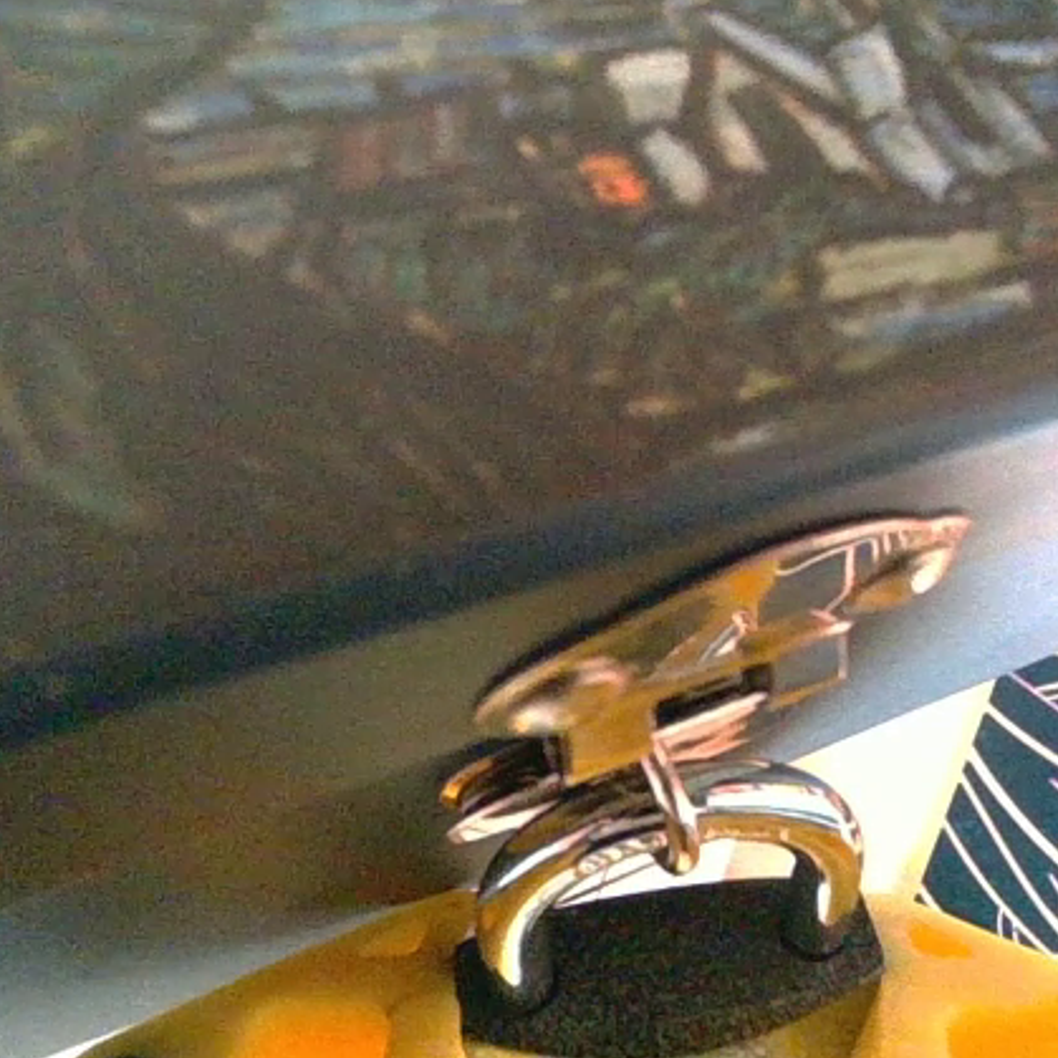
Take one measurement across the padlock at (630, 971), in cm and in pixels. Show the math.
Actual size ≈ 3.3 cm
Opposite edges: (459, 1004), (871, 927)
Apparent size = √((871 − 459)² + (1004 − 927)²) = 419 px
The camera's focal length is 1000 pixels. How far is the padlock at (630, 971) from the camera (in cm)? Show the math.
Depth = focal length × actual size / apparent size = 1000 × 3.3 / 419 = 7.9 cm
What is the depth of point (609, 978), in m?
0.08
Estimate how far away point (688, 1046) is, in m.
0.07
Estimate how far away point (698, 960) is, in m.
0.08
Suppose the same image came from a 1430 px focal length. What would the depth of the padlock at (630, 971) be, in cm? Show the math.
Depth = focal length × actual size / apparent size = 1430 × 3.3 / 419 = 11.3 cm
